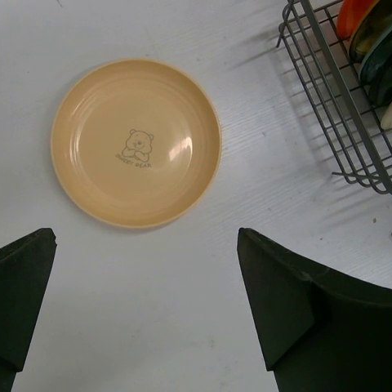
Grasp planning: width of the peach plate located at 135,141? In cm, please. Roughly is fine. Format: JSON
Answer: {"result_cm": 20}
